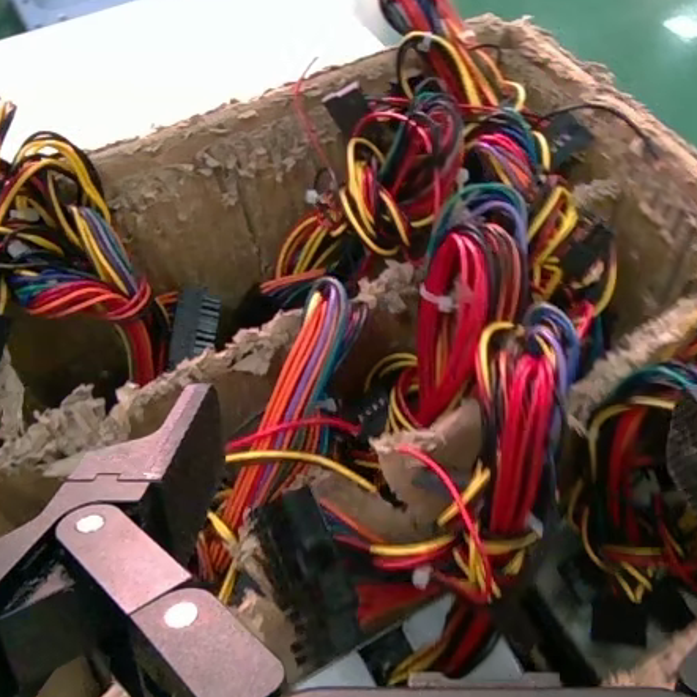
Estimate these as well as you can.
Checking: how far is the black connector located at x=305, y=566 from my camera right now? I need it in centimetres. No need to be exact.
Approximately 21 cm.
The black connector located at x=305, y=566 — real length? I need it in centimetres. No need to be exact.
Approximately 5 cm.
